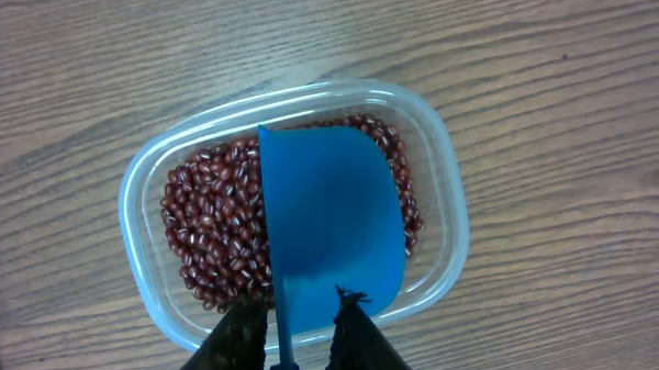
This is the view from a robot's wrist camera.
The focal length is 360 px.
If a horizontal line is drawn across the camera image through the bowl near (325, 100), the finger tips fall below it.
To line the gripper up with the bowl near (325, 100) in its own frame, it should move 0.9 cm to the right and 3.8 cm up.
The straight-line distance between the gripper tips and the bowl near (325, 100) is 10.3 cm.
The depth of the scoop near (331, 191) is 12.1 cm.
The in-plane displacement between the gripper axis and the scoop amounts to 0.9 cm to the right and 1.9 cm up.
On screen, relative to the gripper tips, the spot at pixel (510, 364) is lower.
